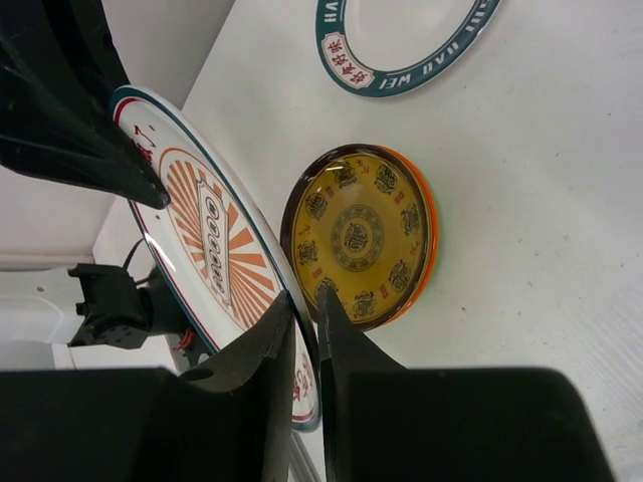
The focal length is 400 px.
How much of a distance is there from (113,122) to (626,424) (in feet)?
0.713

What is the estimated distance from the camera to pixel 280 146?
42.3cm

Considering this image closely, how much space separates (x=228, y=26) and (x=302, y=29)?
0.146 m

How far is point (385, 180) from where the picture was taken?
0.307 meters

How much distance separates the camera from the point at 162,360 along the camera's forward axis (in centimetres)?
57.4

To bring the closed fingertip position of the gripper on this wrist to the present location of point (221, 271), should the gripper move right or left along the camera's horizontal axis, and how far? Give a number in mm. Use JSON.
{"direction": "left", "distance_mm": 52}

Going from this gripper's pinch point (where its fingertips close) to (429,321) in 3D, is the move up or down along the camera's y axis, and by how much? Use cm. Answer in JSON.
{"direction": "down", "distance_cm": 4.0}

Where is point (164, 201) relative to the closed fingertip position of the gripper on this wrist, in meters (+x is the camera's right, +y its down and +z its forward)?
(-0.083, -0.043, 0.069)

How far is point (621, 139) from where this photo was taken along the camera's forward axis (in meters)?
0.227

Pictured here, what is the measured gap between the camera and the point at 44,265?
72.7 centimetres

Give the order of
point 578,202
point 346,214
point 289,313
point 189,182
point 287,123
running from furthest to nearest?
point 287,123, point 346,214, point 578,202, point 189,182, point 289,313

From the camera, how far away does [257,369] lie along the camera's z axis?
7.8 cm

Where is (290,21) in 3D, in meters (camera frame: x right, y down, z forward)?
(-0.035, -0.238, 0.421)

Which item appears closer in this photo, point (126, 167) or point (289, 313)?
point (289, 313)

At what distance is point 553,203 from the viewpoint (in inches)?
9.82

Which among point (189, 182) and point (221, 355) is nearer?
point (221, 355)

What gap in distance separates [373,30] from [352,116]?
7.5 centimetres

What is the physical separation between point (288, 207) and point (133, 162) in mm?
177

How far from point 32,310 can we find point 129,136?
0.275 metres

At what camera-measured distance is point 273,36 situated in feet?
1.438

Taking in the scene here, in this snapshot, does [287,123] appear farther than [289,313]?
Yes

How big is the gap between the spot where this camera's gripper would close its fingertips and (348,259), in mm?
182

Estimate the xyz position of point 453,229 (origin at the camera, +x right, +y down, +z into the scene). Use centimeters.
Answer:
(9.6, -1.1, 29.2)

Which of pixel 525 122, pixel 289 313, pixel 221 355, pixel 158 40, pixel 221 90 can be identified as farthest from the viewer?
pixel 158 40

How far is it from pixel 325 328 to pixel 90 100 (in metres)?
0.161

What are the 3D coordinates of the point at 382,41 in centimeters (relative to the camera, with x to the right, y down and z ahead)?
(5.0, -17.2, 33.6)

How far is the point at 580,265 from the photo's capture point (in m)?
0.238
